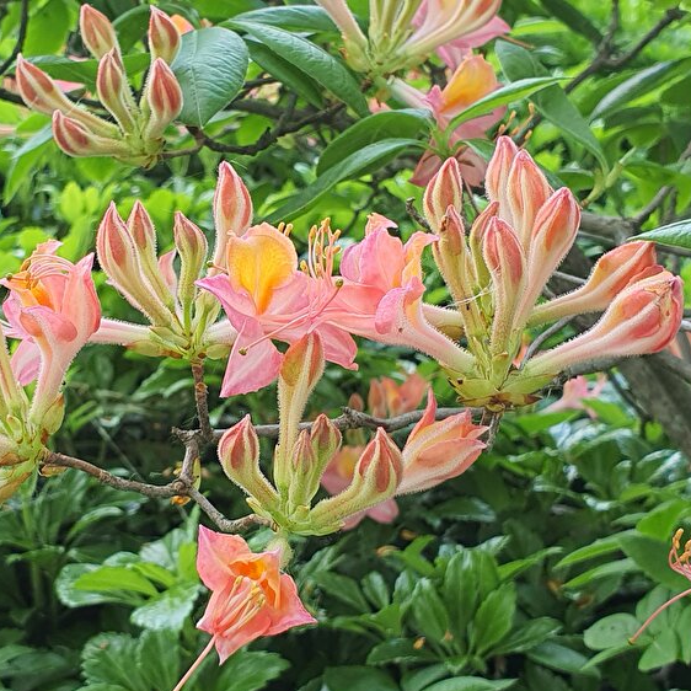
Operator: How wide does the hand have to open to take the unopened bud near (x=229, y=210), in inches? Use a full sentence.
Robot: To grasp the unopened bud near (x=229, y=210), the gripper must open about 0.4in.
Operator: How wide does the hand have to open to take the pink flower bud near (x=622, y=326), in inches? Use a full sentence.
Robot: To grasp the pink flower bud near (x=622, y=326), the gripper must open about 0.5in.
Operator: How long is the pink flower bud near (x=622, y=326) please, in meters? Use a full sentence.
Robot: In real life, the pink flower bud near (x=622, y=326) is about 0.038m long.
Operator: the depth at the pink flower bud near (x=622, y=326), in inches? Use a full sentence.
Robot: Seen from the camera, the pink flower bud near (x=622, y=326) lies at a depth of 13.5in.
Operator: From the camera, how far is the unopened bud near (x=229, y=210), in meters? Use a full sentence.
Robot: The distance between the lens and the unopened bud near (x=229, y=210) is 0.369m.
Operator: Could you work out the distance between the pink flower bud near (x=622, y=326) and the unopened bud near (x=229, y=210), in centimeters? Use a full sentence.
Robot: The Euclidean distance from the pink flower bud near (x=622, y=326) to the unopened bud near (x=229, y=210) measures 9.5cm.
